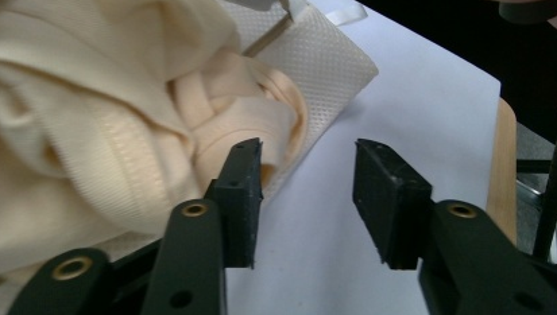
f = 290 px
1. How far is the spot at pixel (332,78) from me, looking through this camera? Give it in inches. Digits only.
8
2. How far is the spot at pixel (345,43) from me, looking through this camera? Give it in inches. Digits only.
8
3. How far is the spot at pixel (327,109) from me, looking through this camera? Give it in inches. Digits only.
8
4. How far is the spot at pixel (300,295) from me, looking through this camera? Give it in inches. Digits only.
6
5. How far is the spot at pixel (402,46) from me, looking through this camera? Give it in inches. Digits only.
11
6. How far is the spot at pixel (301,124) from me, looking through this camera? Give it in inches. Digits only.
8
